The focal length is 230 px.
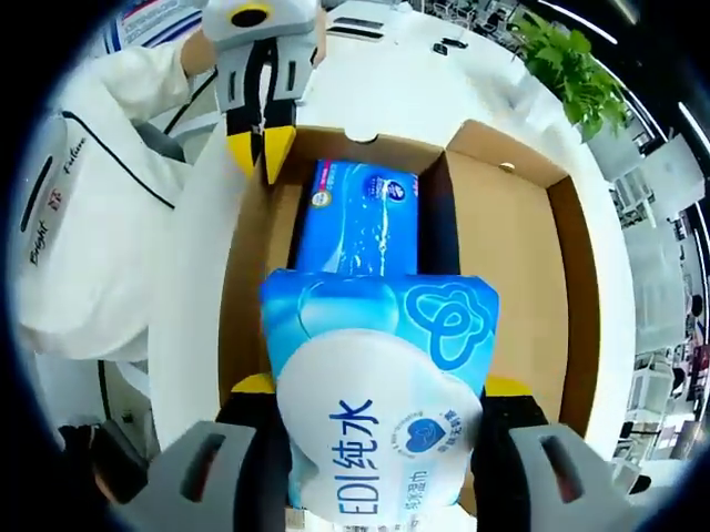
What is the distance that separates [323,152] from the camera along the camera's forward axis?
0.19m

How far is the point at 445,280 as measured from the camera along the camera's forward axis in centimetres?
8.3

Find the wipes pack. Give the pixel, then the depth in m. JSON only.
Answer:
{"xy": [377, 388], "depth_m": 0.063}

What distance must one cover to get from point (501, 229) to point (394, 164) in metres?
0.11

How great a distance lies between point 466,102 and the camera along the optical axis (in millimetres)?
374

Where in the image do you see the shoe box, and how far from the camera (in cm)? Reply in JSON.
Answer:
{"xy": [510, 238], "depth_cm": 17.5}

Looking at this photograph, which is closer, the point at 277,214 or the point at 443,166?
the point at 443,166

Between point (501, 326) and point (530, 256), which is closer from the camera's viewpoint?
point (501, 326)

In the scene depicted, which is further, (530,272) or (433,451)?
(530,272)

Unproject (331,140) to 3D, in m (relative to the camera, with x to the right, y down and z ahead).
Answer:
(-0.037, -0.112, 0.176)

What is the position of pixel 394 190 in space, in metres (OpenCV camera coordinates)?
(0.018, -0.071, 0.197)

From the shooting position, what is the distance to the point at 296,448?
63 mm

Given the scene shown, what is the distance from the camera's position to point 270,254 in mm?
215

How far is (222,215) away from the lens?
0.21m

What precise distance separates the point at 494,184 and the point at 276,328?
0.21 m

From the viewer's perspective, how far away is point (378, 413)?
0.06 meters

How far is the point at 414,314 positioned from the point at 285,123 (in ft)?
0.52

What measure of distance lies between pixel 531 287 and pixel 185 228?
361mm

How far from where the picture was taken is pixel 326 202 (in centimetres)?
18.1
